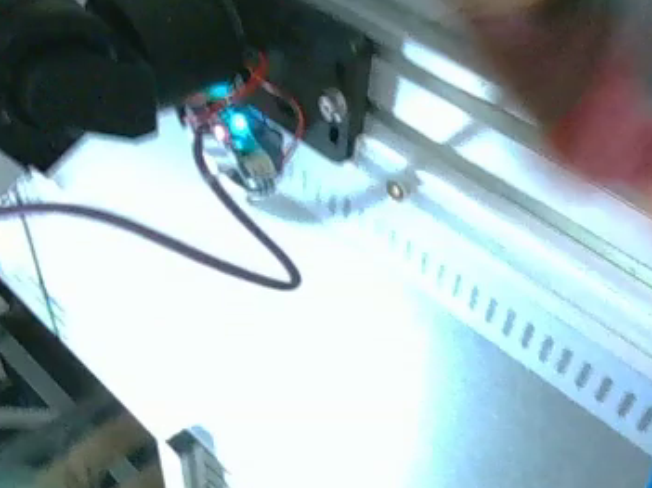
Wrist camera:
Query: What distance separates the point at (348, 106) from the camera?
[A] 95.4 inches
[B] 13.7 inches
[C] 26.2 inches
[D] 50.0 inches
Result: B
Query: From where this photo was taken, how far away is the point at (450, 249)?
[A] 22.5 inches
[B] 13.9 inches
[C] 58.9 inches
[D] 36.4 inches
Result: B
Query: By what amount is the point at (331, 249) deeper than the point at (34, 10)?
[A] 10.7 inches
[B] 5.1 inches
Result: B
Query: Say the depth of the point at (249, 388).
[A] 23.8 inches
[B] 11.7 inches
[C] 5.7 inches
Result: A
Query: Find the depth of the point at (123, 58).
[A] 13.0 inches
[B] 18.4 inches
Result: A
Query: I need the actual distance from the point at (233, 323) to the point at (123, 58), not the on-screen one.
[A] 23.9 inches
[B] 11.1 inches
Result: B
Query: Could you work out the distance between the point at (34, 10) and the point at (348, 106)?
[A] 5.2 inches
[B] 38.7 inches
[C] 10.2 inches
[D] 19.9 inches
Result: A
